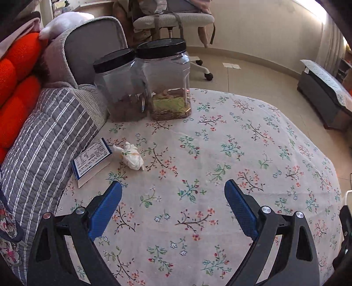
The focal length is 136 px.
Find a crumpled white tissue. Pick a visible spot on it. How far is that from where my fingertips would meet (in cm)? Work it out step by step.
Where the fingertips would meet: pixel (173, 181), depth ≈ 13.1 cm
Crumpled white tissue: pixel (132, 155), depth ≈ 22.2 cm
Forward = object depth - fingertip depth = 22.2 - 13.1 = 9.1 cm
Right of the fingertips ≈ -7.0 cm
Down from the fingertips ≈ -1.8 cm
Total distance = sqrt(forward^2 + right^2 + down^2) = sqrt(9.1^2 + (-7.0)^2 + (-1.8)^2) = 11.6 cm
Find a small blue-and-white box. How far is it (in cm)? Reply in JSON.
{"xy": [92, 159], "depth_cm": 22.7}
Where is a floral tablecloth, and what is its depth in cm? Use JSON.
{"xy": [219, 154], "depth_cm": 23.2}
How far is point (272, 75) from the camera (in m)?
0.977
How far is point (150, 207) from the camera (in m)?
0.191
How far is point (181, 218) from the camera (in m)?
0.178
